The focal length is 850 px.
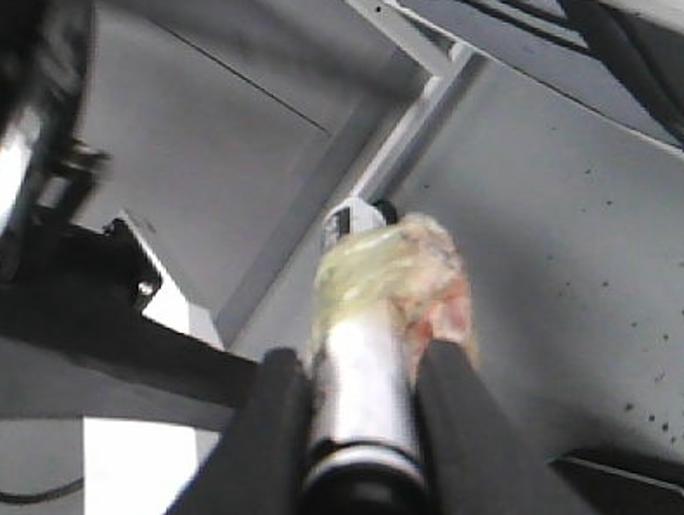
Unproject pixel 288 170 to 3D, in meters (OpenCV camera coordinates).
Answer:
(-0.089, -0.143, 1.397)

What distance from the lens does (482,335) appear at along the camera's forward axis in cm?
127.7

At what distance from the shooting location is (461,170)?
138.0 cm

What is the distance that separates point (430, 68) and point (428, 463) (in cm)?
131.0

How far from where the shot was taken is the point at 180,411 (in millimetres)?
181

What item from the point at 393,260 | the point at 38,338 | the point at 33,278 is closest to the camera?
the point at 393,260

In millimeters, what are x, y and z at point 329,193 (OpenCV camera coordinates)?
(-21, -112, 1473)

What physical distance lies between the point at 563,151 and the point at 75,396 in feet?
3.834

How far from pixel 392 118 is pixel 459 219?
0.225 metres

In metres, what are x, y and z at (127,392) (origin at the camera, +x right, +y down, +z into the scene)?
(-0.045, 0.028, 0.181)

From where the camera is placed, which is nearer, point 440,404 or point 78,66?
point 440,404

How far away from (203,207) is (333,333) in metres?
1.253

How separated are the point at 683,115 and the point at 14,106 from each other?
1.818 feet

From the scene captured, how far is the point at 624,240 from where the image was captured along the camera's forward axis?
117.3 centimetres

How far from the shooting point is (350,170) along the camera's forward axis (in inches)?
57.80

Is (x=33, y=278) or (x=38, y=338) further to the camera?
(x=33, y=278)

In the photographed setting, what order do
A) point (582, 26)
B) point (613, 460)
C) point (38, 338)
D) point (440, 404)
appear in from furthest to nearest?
point (613, 460) → point (582, 26) → point (38, 338) → point (440, 404)

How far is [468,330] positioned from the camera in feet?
0.430

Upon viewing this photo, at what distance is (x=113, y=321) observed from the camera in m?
0.189

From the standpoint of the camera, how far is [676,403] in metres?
1.072

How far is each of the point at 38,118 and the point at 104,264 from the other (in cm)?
37.3

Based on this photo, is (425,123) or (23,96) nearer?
(23,96)

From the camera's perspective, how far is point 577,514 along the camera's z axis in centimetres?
7.6
